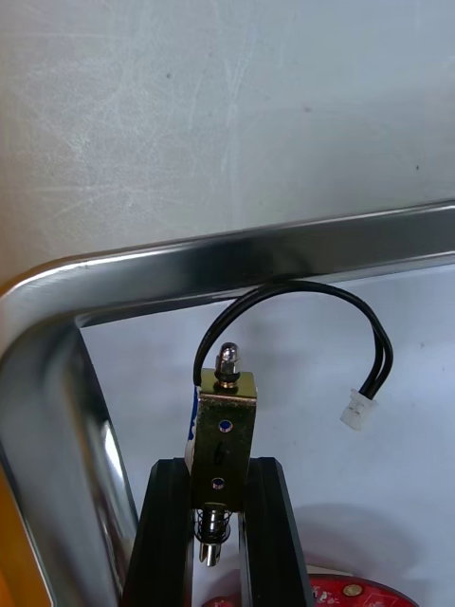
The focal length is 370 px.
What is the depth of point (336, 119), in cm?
10.2
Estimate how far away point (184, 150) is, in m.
0.10
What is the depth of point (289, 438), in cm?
12.3
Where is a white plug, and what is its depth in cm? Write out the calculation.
Location: (357, 411)
Edge pixels: (348, 426), (363, 396)
Size in pixels = √((363 - 348)² + (426 - 396)²) = 34 px
True size ≈ 1.1 cm
Distance from the camera = focal length × true size / size in pixels = 370 × 1.1 / 34 = 12.0 cm
